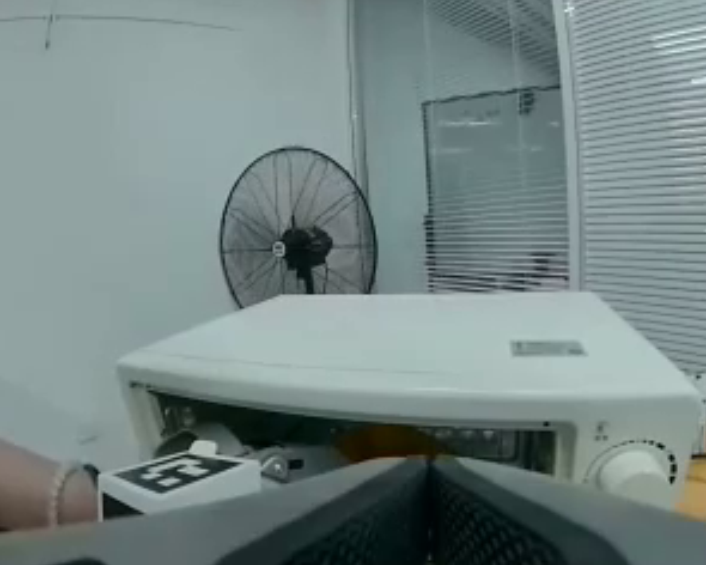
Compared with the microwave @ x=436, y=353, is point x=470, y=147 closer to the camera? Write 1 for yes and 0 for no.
0
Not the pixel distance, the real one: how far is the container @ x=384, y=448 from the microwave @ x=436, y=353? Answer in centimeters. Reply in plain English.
approx 19.5 cm
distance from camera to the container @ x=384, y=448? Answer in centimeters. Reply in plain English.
Its depth is about 38.2 cm.
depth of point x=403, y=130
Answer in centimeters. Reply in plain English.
About 150.9 cm from the camera.
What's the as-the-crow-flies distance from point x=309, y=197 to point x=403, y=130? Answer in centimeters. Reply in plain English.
roughly 50.2 cm
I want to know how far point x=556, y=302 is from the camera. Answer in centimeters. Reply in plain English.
Somewhere near 32.8 cm.
